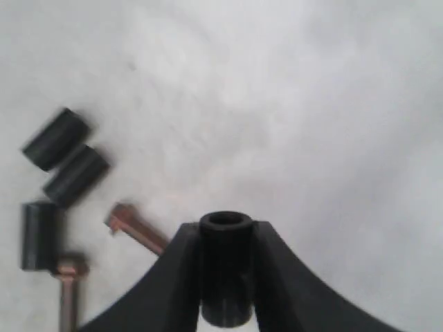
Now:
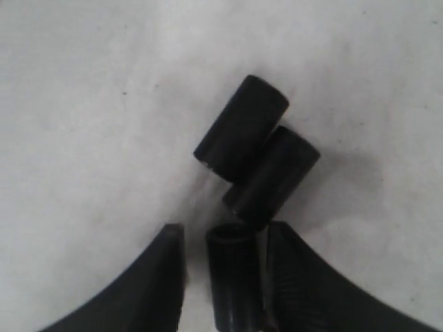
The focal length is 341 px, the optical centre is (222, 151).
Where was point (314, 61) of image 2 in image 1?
[106, 96]
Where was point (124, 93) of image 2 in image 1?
out of view
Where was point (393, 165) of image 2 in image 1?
[153, 169]
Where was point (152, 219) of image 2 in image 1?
out of view
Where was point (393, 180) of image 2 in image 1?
[152, 179]
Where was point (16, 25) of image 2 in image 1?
out of view
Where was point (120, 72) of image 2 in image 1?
out of view
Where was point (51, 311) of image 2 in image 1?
out of view
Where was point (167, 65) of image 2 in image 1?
[3, 82]
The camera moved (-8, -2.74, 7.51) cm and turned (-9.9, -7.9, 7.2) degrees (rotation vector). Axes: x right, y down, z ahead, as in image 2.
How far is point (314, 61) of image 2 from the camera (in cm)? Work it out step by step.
Same point in image 1: (106, 96)
Lens distortion: small
With the camera's turn undone = (106, 96) rotated by (9.9, 7.9, -7.2) degrees = (143, 49)
Parallax in x = 143 - 314 = -171 px
Pixels from centre = 143 - 222 = -79 px
Depth = (focal length * move right - pixels from centre * move ahead) / parallax = (341 * (-8) - (-79) * 7.51) / (-171) = (-2728 - (-593.29)) / (-171) = -2134.71 / (-171) = 12.5 cm
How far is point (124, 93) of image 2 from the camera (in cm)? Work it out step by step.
Same point in image 1: out of view, so can't triangulate
Depth ≈ 12.2 cm
